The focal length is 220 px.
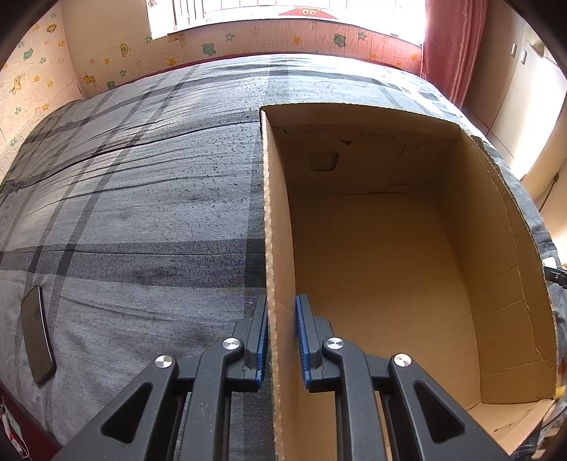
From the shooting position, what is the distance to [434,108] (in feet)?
1.60

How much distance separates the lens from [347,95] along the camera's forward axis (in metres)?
0.46

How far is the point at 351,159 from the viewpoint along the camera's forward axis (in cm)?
21.2

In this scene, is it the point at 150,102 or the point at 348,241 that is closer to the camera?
the point at 348,241

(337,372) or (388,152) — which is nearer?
(337,372)

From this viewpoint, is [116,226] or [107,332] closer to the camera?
[107,332]

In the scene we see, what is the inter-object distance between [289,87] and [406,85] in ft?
1.51

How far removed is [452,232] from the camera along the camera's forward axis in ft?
0.68

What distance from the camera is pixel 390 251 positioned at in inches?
8.24

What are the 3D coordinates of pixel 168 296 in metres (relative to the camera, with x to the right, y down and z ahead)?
(-0.111, 0.062, 0.186)

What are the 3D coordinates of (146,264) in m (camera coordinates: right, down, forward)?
(-0.148, 0.035, 0.205)

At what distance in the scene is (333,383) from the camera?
0.207 ft

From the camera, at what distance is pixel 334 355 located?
0.234ft

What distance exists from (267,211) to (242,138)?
0.27 meters

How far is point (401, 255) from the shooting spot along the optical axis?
20.6 cm

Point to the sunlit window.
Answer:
(284,10)

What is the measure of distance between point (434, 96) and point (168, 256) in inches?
35.26

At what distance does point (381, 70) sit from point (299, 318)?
0.92m
